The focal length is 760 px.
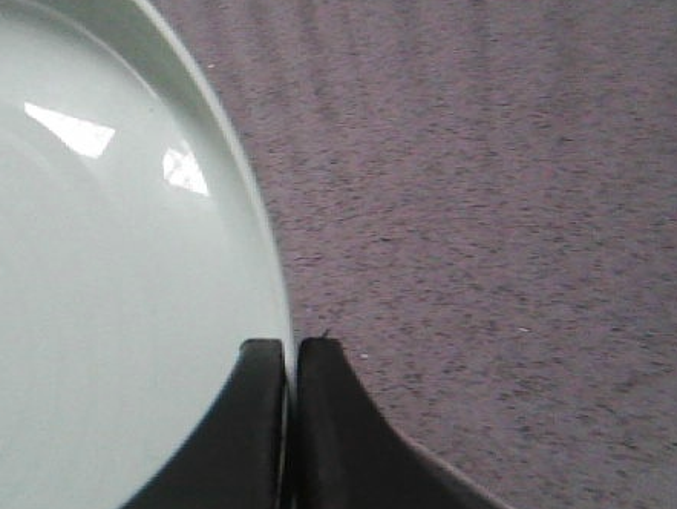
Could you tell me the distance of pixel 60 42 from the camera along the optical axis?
14.7 cm

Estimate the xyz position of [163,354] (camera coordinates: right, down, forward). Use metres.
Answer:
(-0.033, 0.019, 0.142)

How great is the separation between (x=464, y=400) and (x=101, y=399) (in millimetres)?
225

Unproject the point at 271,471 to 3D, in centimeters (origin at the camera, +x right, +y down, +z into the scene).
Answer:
(-0.7, 2.3, 8.3)

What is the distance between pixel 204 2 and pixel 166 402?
2.270 ft

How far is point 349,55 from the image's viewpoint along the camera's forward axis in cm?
60.5

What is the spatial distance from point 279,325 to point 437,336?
0.24m

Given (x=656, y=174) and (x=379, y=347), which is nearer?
(x=379, y=347)

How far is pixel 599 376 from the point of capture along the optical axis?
340mm

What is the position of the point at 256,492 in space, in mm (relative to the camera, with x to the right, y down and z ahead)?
(-8, 23, 76)

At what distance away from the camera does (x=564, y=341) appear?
35.7 centimetres

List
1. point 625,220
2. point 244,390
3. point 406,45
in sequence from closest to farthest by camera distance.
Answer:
point 244,390 < point 625,220 < point 406,45

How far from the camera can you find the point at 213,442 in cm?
8.5

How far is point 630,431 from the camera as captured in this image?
31.9cm

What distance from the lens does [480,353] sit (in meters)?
0.36

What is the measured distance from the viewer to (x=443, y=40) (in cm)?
59.4

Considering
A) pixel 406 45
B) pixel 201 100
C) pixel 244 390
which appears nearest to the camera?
pixel 244 390

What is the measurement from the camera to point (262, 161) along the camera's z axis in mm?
509

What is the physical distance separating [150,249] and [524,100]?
0.41 meters

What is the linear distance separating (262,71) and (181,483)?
0.56 meters

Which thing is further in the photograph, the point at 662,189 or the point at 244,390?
the point at 662,189

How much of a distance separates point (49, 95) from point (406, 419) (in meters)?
0.23
